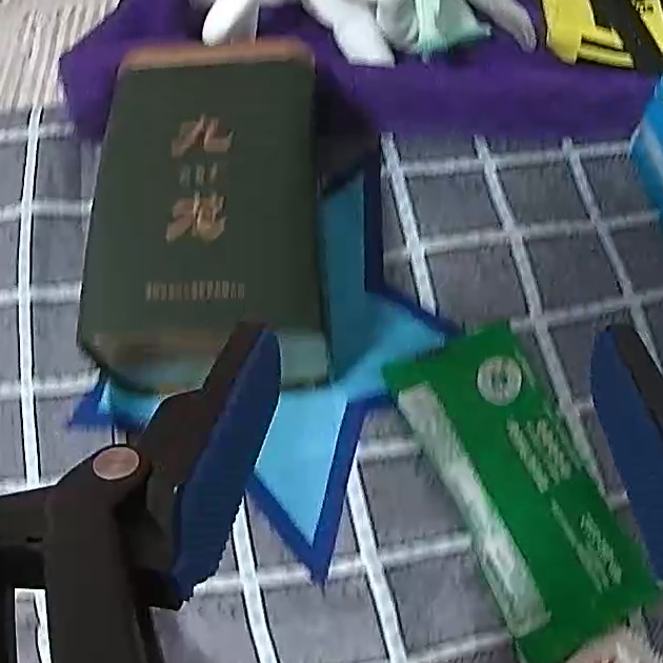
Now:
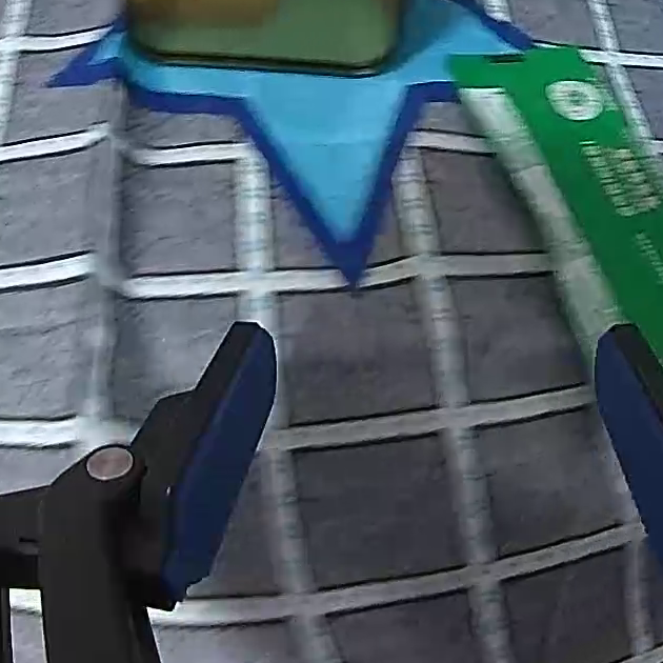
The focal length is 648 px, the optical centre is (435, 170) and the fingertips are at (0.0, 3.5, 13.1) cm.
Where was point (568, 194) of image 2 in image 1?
[488, 481]
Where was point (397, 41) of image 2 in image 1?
[332, 372]
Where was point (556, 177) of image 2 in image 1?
[477, 467]
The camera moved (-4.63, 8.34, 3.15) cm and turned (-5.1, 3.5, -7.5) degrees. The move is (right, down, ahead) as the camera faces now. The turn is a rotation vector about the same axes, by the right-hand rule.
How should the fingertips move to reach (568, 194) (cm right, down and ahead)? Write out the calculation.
Same point in image 1: (488, 481)
Lens distortion: too large to triangulate
Depth by eye ≈ 18.8 cm
Right of the camera = (x − centre x) × depth ÷ focal length = (568 − 435) × 18.8 ÷ 648 = 3.9 cm
Down from the camera = (y − centre y) × depth ÷ focal length = (194 − 170) × 18.8 ÷ 648 = 0.7 cm
From the fingertips = (right, down, depth) − fingertips = (3.9, 0.7, 18.8) − (0.0, 3.5, 13.1) = (3.9, -2.8, 5.7) cm
If I closed now, would that point be between the fingertips? no
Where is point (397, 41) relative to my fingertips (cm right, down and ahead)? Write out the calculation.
Same point in image 1: (332, 372)
Lens distortion: small
Corrected for the turn = (332, 372) rotated by (5.1, -3.5, 7.5) degrees = (272, 295)
Parallax in y = 295 − 41 = 254 px
Pixels from centre = 295 − 170 = 125 px
Depth = (focal length × move down − pixels from centre × move ahead) ÷ parallax = (648 × 8.34 − 125 × 3.15) ÷ 254 = (5404.32 − 393.75) ÷ 254 = 5010.57 ÷ 254 = 19.7 cm
Right of the camera = (x − centre x) × depth ÷ focal length = (397 − 435) × 19.7 ÷ 648 = -1.2 cm
Down from the camera = (y − centre y) × depth ÷ focal length = (41 − 170) × 19.7 ÷ 648 = -3.9 cm
From the fingertips = (right, down, depth) − fingertips = (-1.2, -3.9, 19.7) − (0.0, 3.5, 13.1) = (-1.2, -7.4, 6.6) cm
If I closed now, would that point be between the fingertips? no
